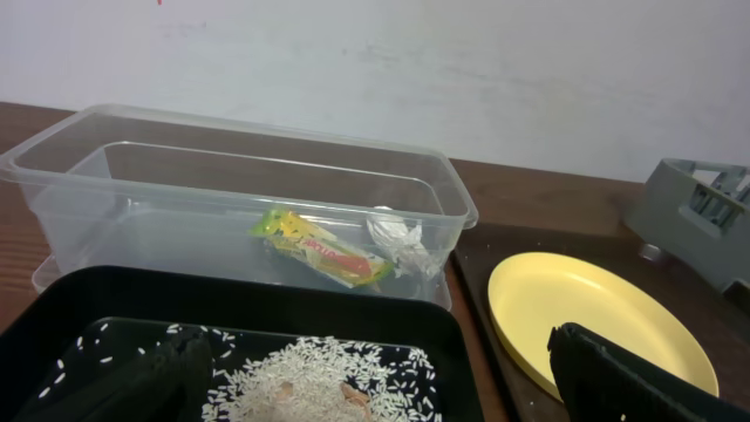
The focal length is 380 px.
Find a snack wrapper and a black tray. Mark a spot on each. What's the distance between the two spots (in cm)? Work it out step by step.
Snack wrapper: at (300, 239), depth ≈ 26.9 cm
Black tray: at (136, 299), depth ≈ 26.3 cm
Offset in the image plane ≈ 12.1 cm
Depth offset = 26.9 - 26.3 = 0.6 cm
Total distance = √(offset in the image plane² + depth offset²) = √(12.1² + 0.6²) = 12.1 cm
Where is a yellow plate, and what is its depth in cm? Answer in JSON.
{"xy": [551, 291], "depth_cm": 37.8}
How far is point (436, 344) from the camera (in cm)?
28.5
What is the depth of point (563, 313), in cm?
35.5
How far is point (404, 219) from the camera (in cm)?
26.5
